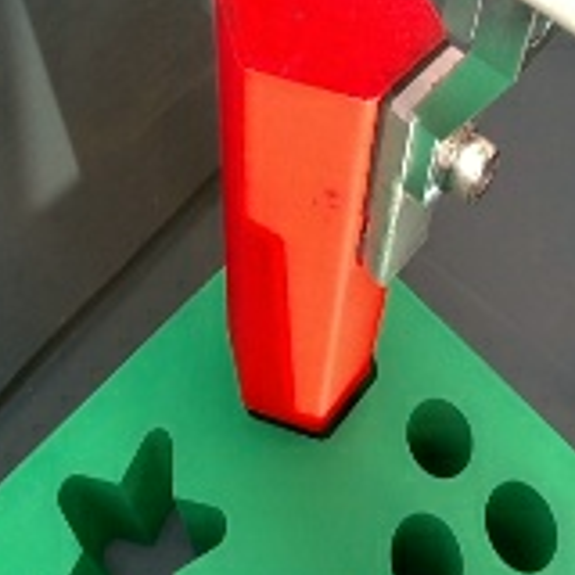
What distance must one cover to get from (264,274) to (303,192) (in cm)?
2.4

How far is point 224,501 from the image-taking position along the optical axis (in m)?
0.181

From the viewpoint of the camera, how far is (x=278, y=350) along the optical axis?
0.503ft

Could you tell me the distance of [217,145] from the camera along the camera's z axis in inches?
12.05

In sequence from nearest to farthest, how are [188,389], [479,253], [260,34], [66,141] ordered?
1. [260,34]
2. [188,389]
3. [66,141]
4. [479,253]

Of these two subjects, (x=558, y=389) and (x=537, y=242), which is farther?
(x=537, y=242)

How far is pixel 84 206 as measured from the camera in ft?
0.880

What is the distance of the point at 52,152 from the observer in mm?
260

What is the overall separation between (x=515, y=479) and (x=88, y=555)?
0.457ft

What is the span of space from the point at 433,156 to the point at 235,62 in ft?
0.133

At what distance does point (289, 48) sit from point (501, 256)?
20.8cm

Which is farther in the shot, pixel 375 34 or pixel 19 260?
pixel 19 260

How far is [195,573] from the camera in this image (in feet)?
0.562

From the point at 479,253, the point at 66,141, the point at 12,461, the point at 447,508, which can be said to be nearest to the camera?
the point at 447,508

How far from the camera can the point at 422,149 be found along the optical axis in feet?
0.336

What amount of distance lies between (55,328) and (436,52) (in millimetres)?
210

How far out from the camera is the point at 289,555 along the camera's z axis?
17.3 cm

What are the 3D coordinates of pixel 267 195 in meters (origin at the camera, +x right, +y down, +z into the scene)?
(-0.004, -0.015, 0.123)

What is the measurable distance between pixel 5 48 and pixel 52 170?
44 mm

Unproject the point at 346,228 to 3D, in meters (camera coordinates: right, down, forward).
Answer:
(0.013, -0.010, 0.123)

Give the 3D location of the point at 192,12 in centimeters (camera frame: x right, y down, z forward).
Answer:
(-5.1, -11.0, 29.7)

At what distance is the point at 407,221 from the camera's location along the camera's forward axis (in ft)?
0.380

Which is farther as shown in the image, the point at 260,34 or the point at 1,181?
the point at 1,181
